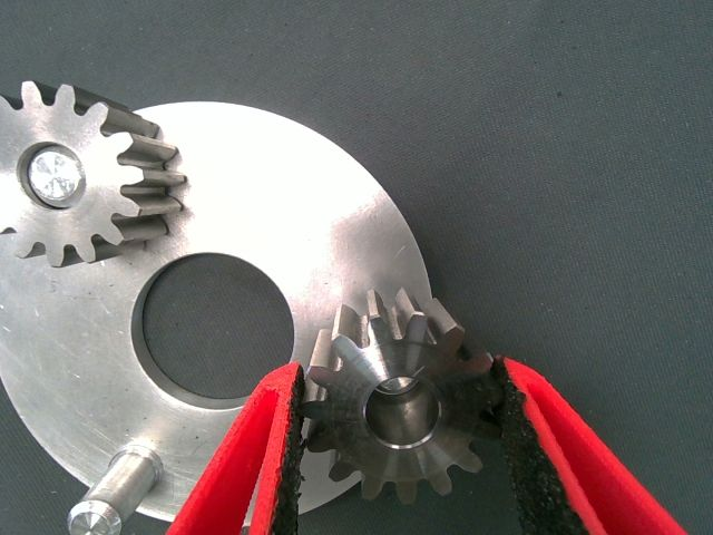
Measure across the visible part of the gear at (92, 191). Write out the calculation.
True span ≈ 3.9 cm
Edge pixels: (92, 94), (92, 261)
Span in the image = 261 - 94 = 167 px
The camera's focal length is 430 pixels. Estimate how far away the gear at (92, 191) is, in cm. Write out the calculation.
Depth = focal length * true span / span in the image = 430 * 3.9 / 167 = 10.0 cm
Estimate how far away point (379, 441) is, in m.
0.088
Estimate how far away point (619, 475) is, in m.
0.064
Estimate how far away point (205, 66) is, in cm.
12.4
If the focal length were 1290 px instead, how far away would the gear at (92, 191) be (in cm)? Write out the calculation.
Depth = focal length * true span / span in the image = 1290 * 3.9 / 167 = 30.1 cm
